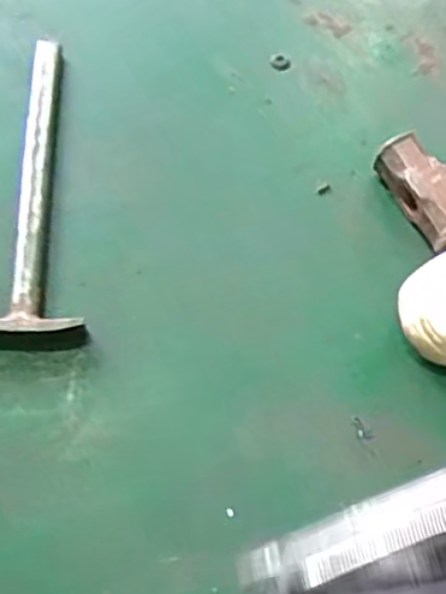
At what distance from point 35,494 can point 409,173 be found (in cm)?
40.0

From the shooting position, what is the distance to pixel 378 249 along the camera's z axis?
0.653 m

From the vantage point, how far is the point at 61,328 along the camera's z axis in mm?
574

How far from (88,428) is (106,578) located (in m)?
0.113

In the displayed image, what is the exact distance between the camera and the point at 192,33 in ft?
2.452

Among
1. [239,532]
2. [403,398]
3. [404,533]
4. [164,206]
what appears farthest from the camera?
[164,206]

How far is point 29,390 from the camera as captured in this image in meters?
0.576

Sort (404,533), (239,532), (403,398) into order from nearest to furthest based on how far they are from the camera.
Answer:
(404,533), (239,532), (403,398)

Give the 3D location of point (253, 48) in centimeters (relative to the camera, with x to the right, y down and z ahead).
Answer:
(2.9, -23.8, 74.2)

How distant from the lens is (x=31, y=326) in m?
0.573

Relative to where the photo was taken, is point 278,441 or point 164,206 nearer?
point 278,441

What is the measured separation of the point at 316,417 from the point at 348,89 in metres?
0.335

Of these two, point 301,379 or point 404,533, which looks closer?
point 404,533

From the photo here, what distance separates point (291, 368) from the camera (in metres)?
0.604

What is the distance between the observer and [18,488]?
0.538 meters

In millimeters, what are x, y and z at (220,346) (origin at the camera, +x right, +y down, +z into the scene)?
(-2, 41, 609)

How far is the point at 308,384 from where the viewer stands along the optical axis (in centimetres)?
59.5

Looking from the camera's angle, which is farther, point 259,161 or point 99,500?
point 259,161

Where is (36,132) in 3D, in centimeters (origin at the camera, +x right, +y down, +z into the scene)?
(-15.9, -14.0, 65.9)

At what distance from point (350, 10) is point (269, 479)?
1.615 ft

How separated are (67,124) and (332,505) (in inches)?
15.90

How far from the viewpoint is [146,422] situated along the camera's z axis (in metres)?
0.573

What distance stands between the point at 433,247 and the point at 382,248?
43mm
